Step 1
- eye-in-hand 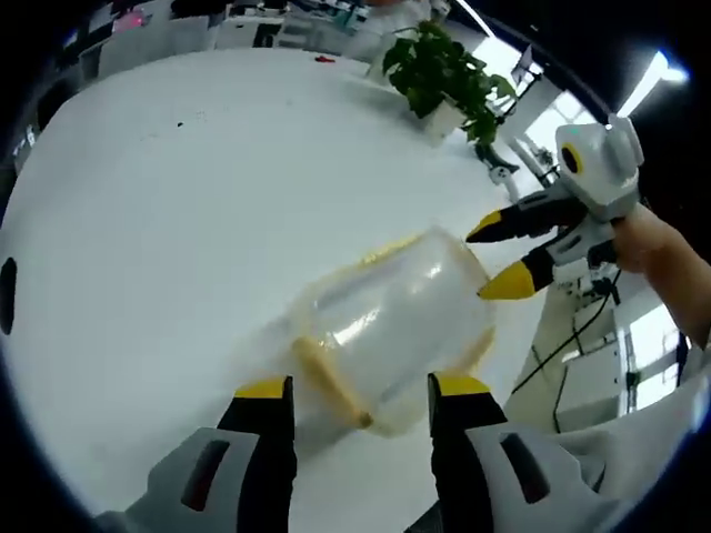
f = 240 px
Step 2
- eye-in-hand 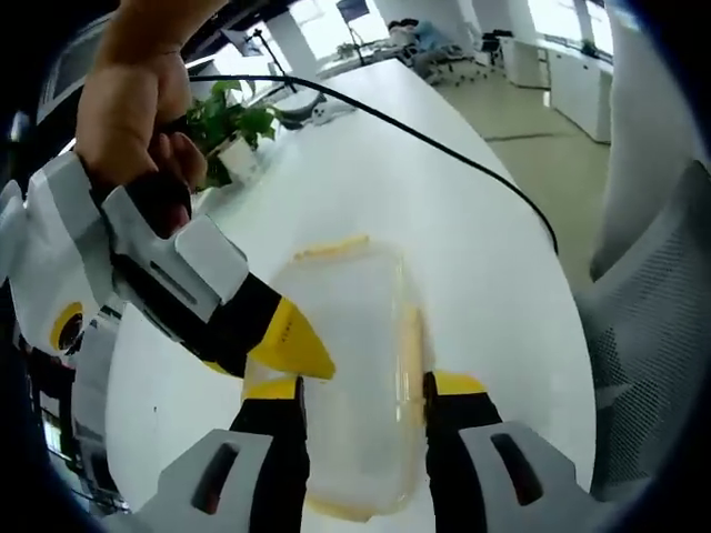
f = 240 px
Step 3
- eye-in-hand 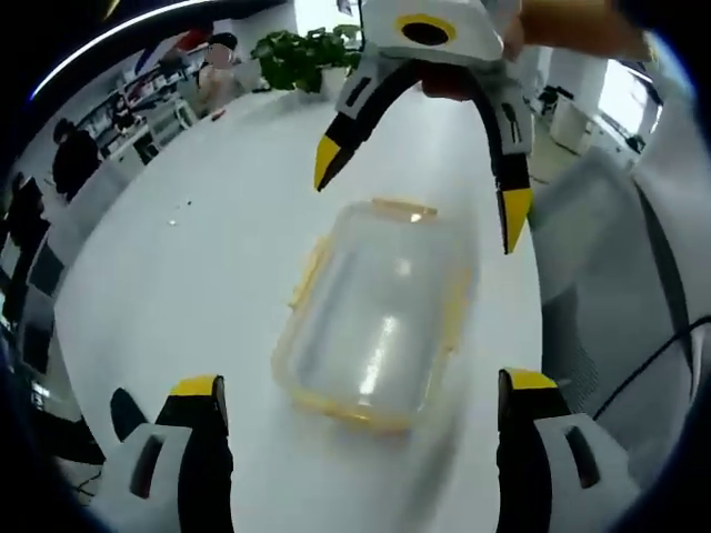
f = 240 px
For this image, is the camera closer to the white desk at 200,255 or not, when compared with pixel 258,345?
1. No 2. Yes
1
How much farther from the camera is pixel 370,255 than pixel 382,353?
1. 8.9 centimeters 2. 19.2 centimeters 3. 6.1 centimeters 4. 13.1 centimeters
3
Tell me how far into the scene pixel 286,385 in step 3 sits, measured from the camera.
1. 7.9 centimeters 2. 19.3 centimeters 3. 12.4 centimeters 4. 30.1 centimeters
2
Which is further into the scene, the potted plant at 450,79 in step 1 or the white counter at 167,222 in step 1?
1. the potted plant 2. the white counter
1
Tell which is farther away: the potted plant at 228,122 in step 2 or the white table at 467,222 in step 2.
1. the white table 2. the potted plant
2
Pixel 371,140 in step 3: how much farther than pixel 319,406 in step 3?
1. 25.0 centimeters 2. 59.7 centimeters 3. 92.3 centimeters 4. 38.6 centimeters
1
